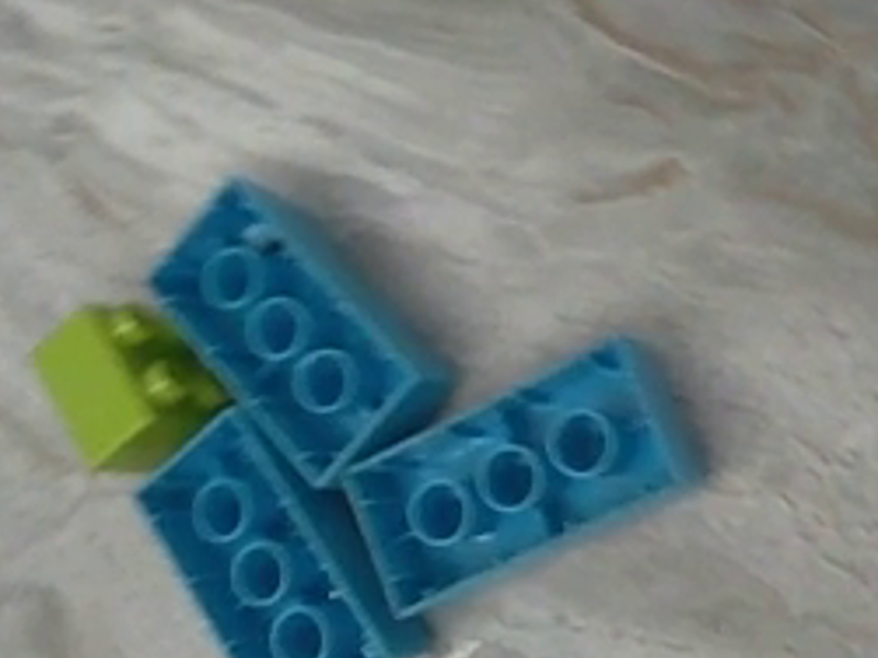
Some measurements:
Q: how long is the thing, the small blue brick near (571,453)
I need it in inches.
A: 2.6 inches
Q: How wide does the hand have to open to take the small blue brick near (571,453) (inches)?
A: 1.2 inches
